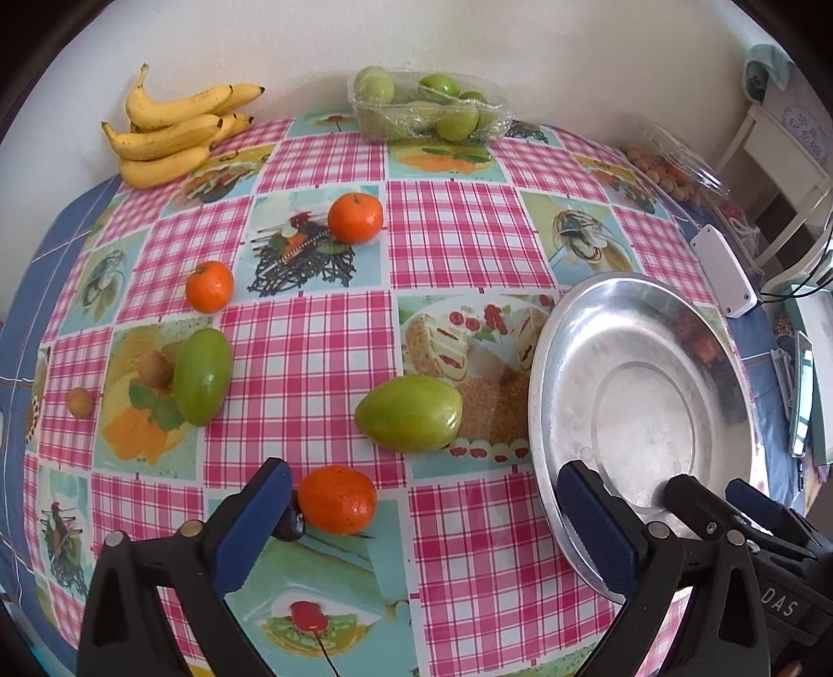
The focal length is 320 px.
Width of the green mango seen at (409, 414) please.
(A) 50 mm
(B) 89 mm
A
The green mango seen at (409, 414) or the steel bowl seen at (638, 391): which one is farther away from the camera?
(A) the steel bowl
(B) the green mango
A
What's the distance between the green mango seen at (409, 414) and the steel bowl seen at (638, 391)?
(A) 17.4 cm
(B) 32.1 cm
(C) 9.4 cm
A
